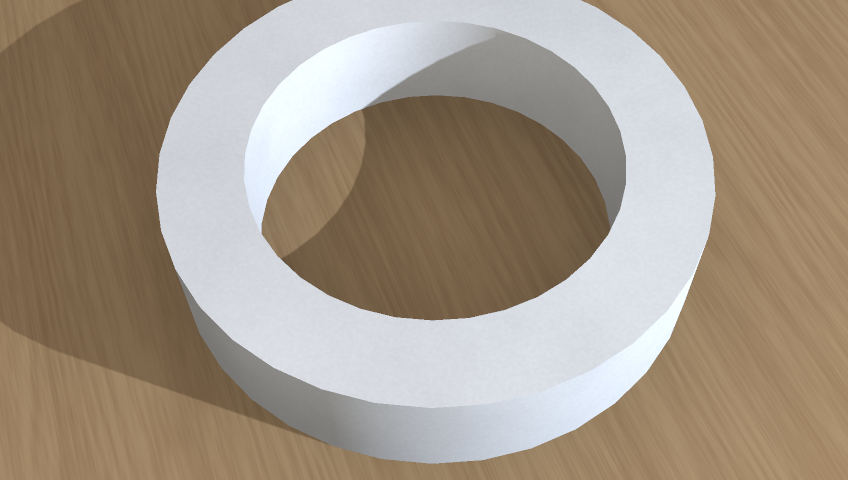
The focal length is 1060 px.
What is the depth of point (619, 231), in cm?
20.0
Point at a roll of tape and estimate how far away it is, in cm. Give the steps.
Position in the image: (448, 364)
Edges: (162, 232), (708, 232)
Apparent size = 708 - 162 = 546 px
Physical size ≈ 10.3 cm
Depth = focal length × physical size / apparent size = 1060 × 10.3 / 546 = 20.0 cm
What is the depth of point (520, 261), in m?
0.225
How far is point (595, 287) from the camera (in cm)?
19.3
